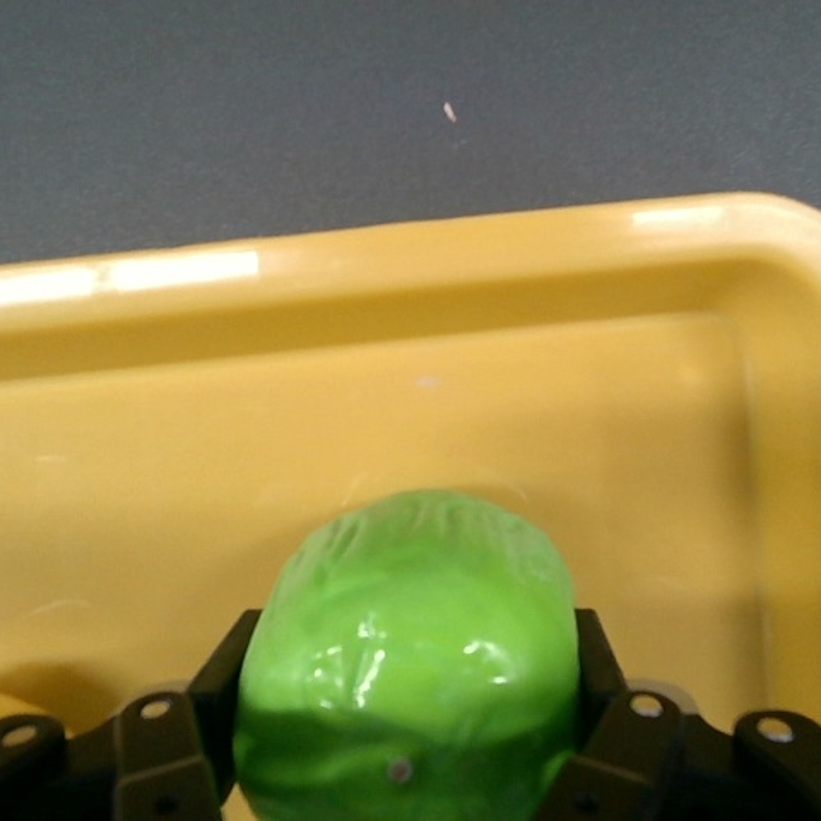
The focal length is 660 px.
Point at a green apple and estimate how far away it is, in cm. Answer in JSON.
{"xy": [406, 659], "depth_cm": 10.9}
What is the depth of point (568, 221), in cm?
14.3
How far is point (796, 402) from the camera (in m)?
0.163
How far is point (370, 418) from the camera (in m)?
0.169
